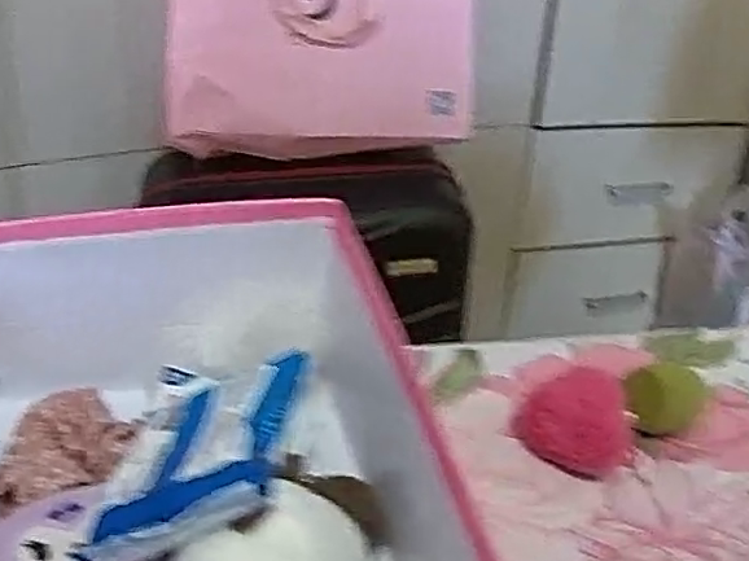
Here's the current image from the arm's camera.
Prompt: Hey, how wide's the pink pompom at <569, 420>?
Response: About 0.057 m.

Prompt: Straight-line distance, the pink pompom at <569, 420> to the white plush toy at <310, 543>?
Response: About 0.175 m.

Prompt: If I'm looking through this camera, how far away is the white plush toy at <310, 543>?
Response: About 0.345 m.

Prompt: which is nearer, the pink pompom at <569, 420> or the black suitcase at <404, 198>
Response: The pink pompom.

